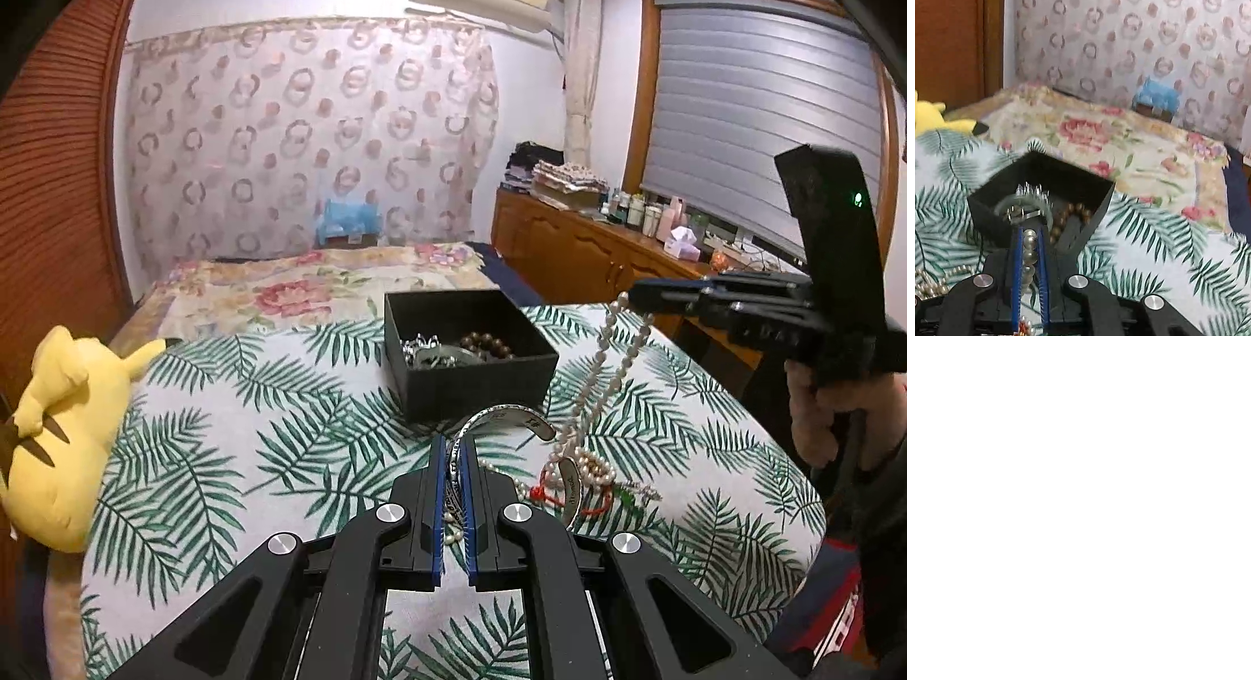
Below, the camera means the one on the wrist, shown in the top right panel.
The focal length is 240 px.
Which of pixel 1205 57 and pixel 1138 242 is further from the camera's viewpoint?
pixel 1205 57

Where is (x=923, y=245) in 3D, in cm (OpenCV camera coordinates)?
(-18.8, 9.5, 23.8)

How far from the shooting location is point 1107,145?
109.7 cm

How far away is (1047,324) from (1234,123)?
2.19m

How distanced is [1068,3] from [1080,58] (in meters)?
0.51

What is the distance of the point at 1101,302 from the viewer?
2.79 inches

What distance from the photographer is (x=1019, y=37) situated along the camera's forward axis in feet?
6.77

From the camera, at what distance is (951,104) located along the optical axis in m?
1.15

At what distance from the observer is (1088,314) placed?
6.7 cm

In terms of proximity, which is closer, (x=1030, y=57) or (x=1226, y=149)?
(x=1226, y=149)

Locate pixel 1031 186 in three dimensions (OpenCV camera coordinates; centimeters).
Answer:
(-7.3, 2.7, 34.4)

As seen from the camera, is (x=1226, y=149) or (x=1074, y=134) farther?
(x=1226, y=149)

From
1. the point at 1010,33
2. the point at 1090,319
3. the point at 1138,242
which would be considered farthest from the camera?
the point at 1010,33

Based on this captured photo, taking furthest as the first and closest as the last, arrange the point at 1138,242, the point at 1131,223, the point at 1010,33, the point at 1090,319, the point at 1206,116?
1. the point at 1010,33
2. the point at 1206,116
3. the point at 1131,223
4. the point at 1138,242
5. the point at 1090,319

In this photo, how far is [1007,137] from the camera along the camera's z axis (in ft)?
3.29

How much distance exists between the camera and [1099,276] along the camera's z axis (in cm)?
25.6

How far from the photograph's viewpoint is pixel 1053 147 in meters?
1.01

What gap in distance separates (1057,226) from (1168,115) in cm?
177.5

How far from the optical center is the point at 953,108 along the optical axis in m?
1.16

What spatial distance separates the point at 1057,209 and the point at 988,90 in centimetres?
134.6

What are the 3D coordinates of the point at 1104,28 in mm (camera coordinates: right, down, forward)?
(229, -1152, 1814)

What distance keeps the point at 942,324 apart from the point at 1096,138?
3.632ft

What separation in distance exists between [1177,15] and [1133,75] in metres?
0.68
